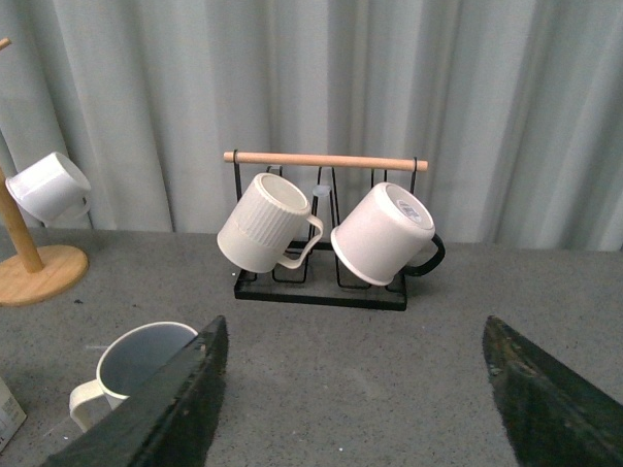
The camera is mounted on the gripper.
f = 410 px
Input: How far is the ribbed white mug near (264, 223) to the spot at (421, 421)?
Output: approximately 25.6 centimeters
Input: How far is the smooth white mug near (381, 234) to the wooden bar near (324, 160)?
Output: approximately 12.7 centimeters
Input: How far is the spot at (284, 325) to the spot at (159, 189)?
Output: approximately 32.7 centimeters
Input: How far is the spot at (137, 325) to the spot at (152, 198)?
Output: approximately 24.4 centimeters
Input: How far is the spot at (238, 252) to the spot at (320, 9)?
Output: approximately 31.9 centimeters
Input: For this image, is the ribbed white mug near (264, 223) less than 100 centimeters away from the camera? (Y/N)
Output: Y
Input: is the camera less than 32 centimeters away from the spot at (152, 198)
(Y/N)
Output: N
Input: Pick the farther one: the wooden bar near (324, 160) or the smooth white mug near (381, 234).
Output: the wooden bar
